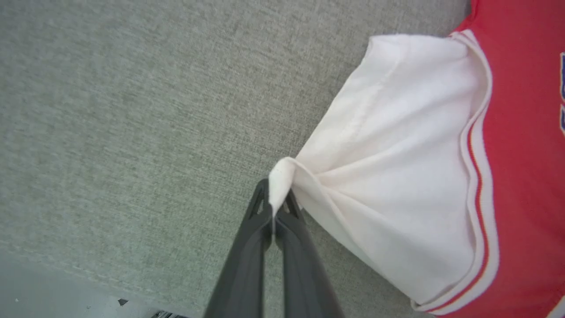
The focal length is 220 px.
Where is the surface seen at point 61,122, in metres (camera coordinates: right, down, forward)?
(-0.095, -0.013, 0.090)

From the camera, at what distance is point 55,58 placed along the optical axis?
9.0 cm

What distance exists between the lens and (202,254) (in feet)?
0.328

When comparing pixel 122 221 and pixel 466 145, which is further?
pixel 466 145

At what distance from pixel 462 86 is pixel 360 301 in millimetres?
127

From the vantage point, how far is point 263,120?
102mm

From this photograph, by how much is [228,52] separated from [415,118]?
0.097m

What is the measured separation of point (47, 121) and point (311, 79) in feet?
0.392

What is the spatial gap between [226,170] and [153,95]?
0.046 m

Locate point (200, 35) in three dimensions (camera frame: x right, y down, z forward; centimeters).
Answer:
(-3.7, -5.5, 9.9)

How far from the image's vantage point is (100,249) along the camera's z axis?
9.4 centimetres

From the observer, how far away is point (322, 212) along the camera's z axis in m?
0.099

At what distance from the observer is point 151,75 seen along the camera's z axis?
9.6 centimetres

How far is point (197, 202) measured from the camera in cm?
9.9

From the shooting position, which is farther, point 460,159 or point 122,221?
point 460,159

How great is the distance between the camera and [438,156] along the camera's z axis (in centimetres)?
11.2

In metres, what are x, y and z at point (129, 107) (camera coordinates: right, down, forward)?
(-0.066, -0.020, 0.094)

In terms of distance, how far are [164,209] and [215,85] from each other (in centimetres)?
6.1

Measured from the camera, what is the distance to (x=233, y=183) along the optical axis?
0.100m

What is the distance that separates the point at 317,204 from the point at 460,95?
9.9 centimetres
